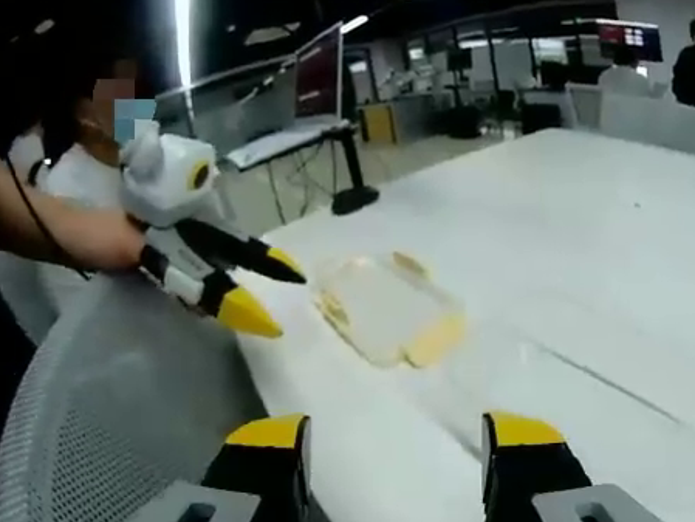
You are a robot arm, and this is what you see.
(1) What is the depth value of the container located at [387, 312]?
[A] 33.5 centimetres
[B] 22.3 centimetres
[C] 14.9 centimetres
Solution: A
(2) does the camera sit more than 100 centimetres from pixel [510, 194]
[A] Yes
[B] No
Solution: B
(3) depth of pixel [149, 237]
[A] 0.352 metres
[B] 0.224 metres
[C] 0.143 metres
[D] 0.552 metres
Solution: B
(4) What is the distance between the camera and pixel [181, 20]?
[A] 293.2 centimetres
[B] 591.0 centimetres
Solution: A
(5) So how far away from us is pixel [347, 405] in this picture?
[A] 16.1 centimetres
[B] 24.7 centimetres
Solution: B
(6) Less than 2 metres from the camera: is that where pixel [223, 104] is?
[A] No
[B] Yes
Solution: A
